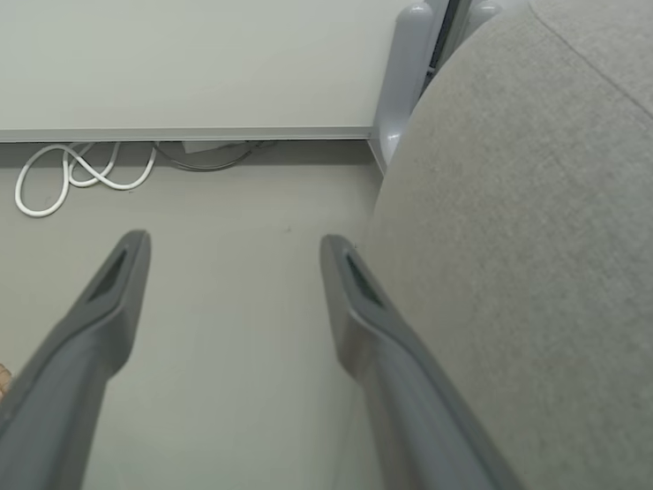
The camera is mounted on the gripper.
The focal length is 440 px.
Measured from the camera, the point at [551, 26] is twenty-three centimetres away.
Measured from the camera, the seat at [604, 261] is sixteen centimetres away.
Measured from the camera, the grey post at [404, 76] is fifty-six centimetres away.
